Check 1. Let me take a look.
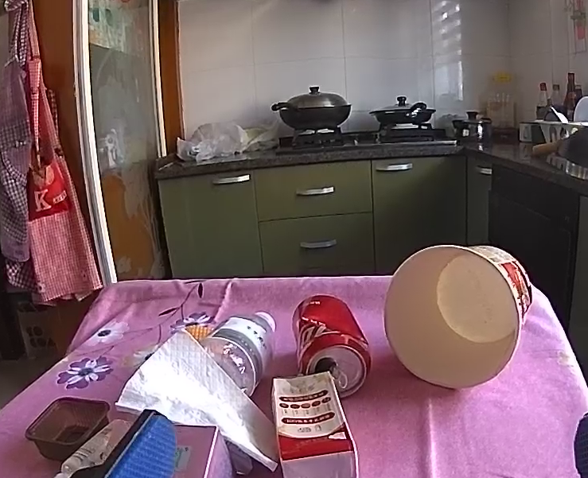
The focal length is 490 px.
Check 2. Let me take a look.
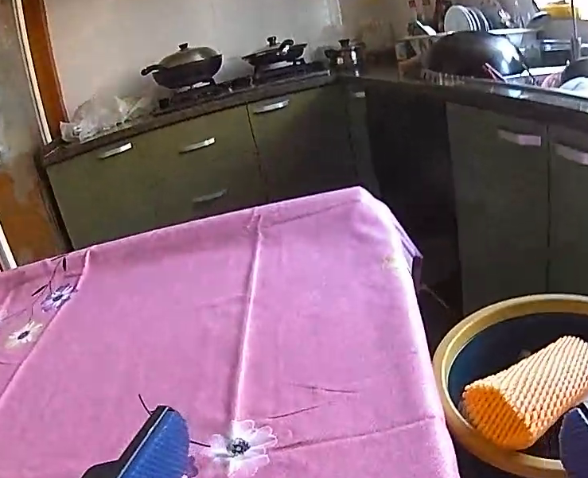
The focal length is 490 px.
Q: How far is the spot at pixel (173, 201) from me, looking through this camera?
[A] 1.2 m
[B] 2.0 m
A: B
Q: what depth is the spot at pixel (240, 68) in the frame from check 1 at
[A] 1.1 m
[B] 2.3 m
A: B
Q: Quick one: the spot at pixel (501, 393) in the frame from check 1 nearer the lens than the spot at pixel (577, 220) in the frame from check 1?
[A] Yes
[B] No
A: A
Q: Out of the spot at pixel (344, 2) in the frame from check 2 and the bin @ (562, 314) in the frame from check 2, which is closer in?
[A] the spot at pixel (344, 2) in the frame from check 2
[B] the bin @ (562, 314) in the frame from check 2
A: B
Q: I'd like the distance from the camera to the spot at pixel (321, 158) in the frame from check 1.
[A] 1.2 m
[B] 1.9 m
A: B
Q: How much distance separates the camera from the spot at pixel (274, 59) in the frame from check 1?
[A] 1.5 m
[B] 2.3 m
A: B
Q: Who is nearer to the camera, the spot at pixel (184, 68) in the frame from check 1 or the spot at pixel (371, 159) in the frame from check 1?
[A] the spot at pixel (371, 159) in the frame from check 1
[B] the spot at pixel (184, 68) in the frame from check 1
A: A
